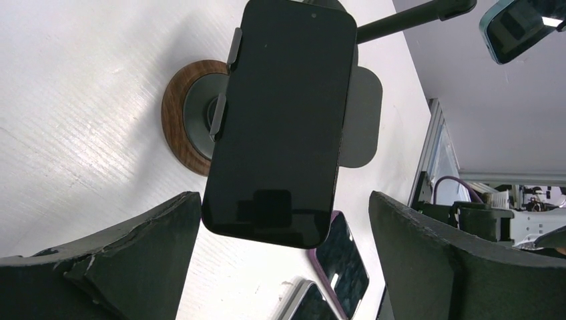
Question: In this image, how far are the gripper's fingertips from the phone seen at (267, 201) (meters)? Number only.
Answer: 0.013

